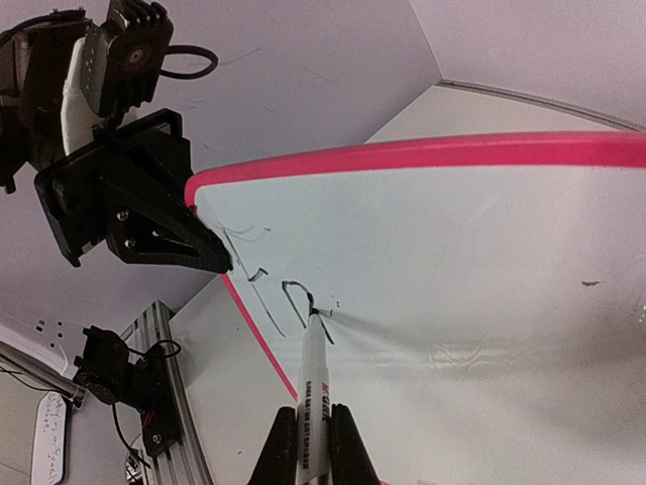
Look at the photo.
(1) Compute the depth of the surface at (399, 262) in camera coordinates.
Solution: 10.1 cm
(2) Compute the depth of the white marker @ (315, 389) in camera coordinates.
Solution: 9.9 cm
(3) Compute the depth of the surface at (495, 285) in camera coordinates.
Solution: 8.3 cm
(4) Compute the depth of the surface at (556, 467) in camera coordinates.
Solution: 10.4 cm
